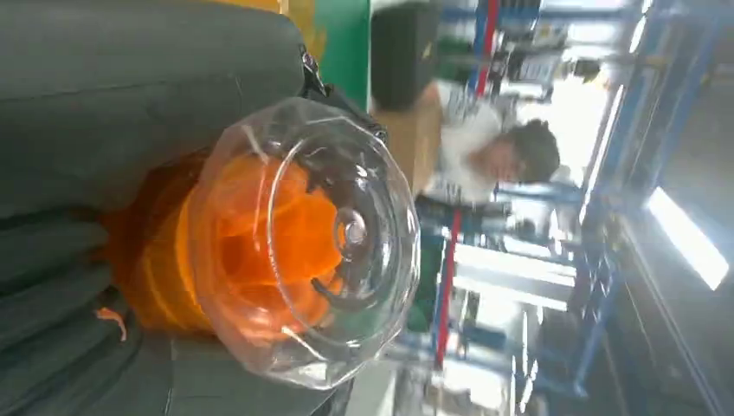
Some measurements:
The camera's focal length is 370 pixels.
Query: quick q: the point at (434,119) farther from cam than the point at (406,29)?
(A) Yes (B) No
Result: (A) Yes
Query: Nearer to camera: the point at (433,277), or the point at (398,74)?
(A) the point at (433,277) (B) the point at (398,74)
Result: (B) the point at (398,74)
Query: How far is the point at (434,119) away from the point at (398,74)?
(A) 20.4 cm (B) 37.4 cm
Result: (A) 20.4 cm
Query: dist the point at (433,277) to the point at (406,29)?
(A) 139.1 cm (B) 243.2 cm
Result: (B) 243.2 cm
